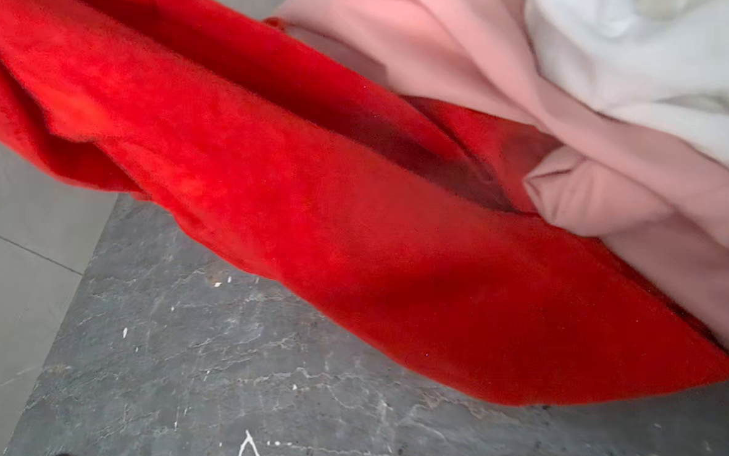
camera range to point (571,433) - 20 cm
point (534,401) depth value - 20 cm
nearer of point (597,343) and point (247,290) - point (597,343)
lens-to-point (703,139) distance - 16 cm
Euclidean point (571,433)–point (387,47) - 18 cm
point (387,47) depth (from camera) - 19 cm
camera range to point (187,157) - 14 cm
